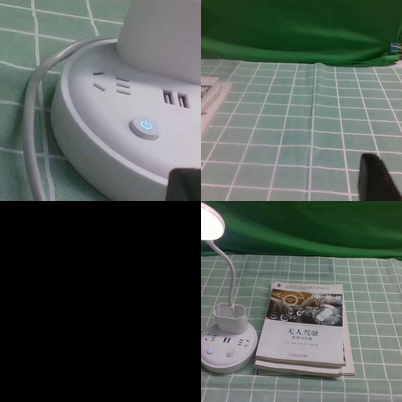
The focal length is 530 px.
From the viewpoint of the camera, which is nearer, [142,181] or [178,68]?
[142,181]

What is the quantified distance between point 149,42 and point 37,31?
0.366 feet

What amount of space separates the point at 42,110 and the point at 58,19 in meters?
0.12

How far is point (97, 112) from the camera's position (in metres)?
0.30

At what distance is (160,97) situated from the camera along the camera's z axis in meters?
0.33

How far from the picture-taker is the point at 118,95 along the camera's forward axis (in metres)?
0.32

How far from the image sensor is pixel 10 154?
303 mm

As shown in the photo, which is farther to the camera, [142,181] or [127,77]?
[127,77]

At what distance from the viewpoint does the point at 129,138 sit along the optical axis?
0.29m

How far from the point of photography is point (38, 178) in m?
0.29

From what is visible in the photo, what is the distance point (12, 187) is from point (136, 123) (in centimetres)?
7.6

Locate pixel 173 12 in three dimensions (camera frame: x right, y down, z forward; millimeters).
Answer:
(42, -51, 319)

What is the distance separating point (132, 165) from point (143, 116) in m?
0.04

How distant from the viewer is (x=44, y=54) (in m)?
0.39

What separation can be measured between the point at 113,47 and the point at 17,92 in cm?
7.0

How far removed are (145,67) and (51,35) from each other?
3.85 inches

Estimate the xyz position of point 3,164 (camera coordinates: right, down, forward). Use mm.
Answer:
(-53, 36, 296)

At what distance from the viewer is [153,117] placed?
31.0 centimetres

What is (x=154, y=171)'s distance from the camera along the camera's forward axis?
0.28 meters

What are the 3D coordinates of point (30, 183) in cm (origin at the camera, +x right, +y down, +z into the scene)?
(-3.7, 4.5, 28.8)
